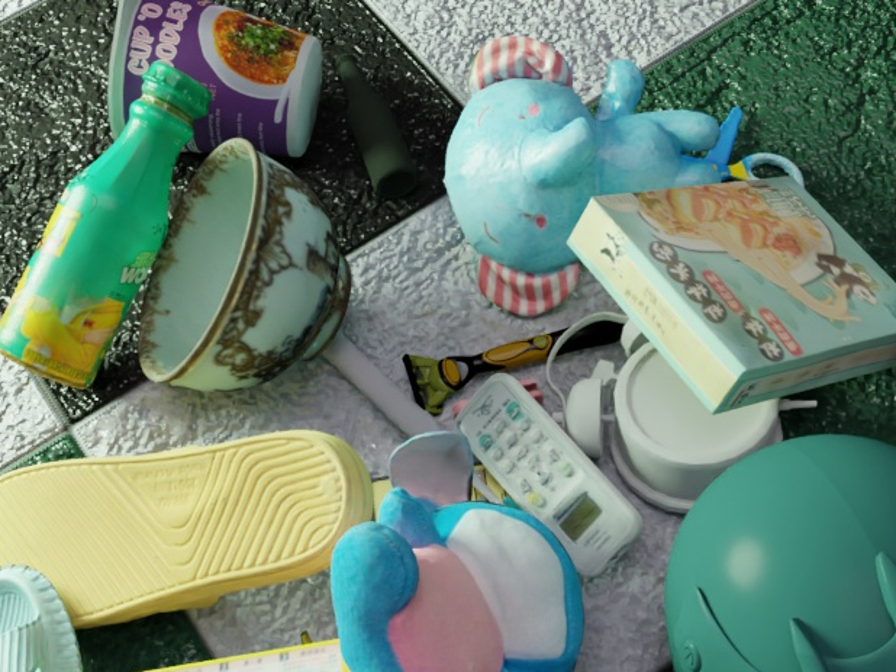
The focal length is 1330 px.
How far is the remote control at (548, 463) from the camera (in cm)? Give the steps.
Edge pixels: (470, 395), (619, 556)
Real size parallel to the image plane ~ 13.0 cm
Size in pixels = sqrt((619 - 470)**2 + (556 - 395)**2) = 219 px
Depth = focal length * real size / size in pixels = 1330 * 13.0 / 219 = 78.9 cm
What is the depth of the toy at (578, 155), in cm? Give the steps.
Edge pixels: (617, 60), (539, 315)
Real size parallel to the image plane ~ 17.1 cm
Size in pixels = sqrt((617 - 539)**2 + (315 - 60)**2) = 267 px
Depth = focal length * real size / size in pixels = 1330 * 17.1 / 267 = 85.2 cm
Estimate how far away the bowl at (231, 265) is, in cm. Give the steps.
Edge pixels: (244, 139), (244, 388)
Real size parallel to the image plane ~ 15.6 cm
Size in pixels = 388 - 139 = 249 px
Depth = focal length * real size / size in pixels = 1330 * 15.6 / 249 = 83.3 cm
